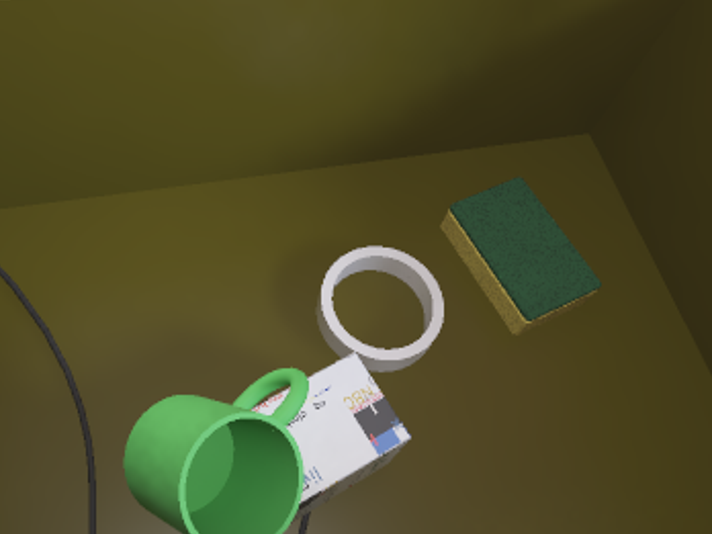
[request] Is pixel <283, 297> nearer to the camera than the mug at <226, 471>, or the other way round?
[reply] The mug at <226, 471>
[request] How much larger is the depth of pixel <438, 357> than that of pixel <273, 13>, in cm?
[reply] Approx. 11.9 centimetres
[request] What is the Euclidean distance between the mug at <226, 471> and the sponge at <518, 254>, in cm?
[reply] Approx. 28.8 centimetres
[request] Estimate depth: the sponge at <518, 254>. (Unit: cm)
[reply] Approx. 62.2 centimetres
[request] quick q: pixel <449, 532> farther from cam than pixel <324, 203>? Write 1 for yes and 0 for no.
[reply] 0
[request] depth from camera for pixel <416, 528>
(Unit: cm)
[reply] Approx. 54.6 centimetres
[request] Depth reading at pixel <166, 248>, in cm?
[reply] Approx. 60.6 centimetres
